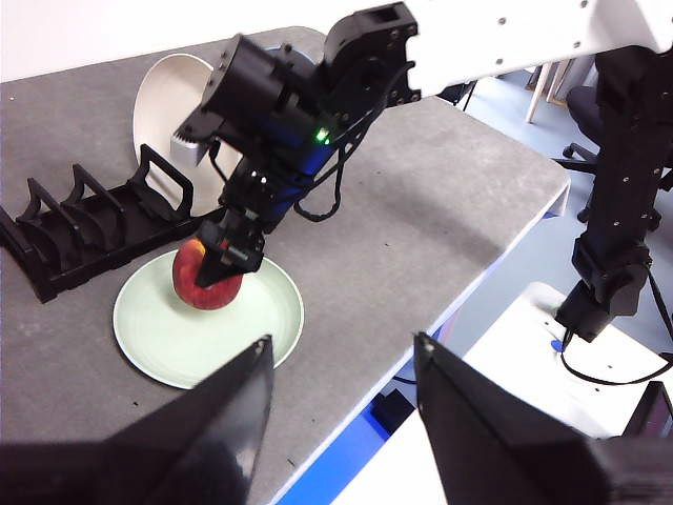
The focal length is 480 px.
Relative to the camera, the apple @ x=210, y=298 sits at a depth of 19in.
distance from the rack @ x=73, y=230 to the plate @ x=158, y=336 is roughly 6in
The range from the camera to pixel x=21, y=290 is 20in.
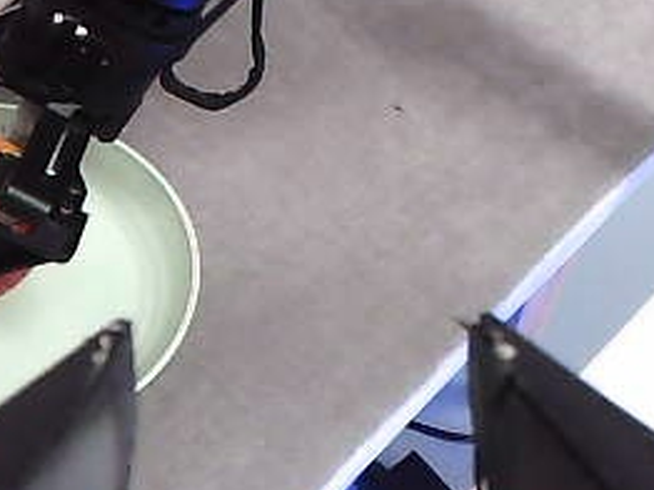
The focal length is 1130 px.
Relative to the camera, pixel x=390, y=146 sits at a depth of 27in.
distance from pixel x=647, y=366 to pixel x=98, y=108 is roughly 13in
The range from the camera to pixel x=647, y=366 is 24in.
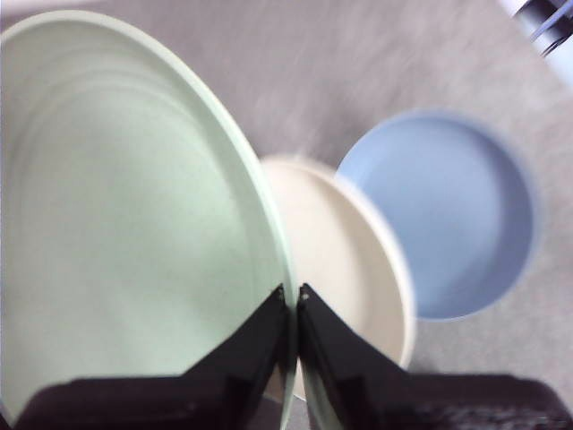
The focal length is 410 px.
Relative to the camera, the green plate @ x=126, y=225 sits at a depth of 7in.
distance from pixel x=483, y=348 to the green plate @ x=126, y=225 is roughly 17in
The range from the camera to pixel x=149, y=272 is 7in.
